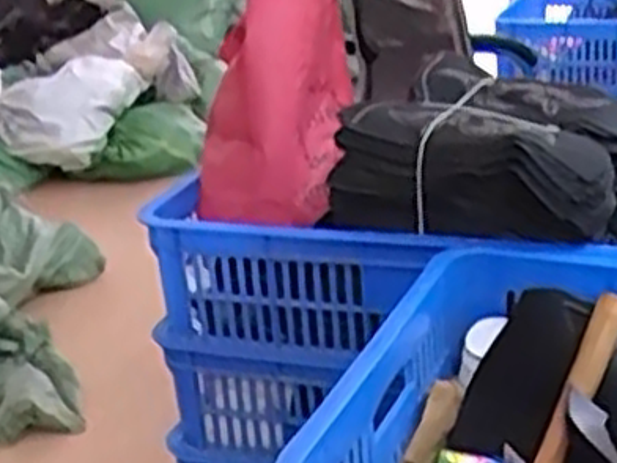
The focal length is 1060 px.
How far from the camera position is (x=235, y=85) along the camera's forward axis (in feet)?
3.655

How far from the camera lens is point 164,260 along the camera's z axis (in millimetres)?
1075

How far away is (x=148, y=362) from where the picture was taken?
2.937 metres

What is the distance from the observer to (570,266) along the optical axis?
3.073 ft

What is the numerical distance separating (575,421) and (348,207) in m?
0.345

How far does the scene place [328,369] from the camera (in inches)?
42.58

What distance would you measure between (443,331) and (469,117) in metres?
0.197

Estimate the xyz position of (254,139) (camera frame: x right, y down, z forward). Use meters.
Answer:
(-0.057, -0.097, 1.108)

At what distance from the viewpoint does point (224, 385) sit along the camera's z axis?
112.9 cm

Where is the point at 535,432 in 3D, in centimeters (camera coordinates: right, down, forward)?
(17.5, 15.4, 82.3)

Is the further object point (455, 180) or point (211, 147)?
point (211, 147)

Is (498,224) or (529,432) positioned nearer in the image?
(529,432)

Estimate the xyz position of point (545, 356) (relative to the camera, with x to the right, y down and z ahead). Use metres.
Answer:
(0.193, 0.102, 0.868)

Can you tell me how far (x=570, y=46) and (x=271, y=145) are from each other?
1.211m

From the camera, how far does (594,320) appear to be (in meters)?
0.868

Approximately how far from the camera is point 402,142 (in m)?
0.993

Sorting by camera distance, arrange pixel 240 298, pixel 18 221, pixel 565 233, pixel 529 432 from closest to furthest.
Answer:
1. pixel 529 432
2. pixel 565 233
3. pixel 240 298
4. pixel 18 221

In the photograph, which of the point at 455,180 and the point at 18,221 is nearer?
the point at 455,180

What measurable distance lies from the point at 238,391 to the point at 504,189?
371 millimetres

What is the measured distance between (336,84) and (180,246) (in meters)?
0.314

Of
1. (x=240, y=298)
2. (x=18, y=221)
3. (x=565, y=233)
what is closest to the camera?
(x=565, y=233)

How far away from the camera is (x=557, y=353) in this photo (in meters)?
0.867

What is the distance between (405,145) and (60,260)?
166.6 cm
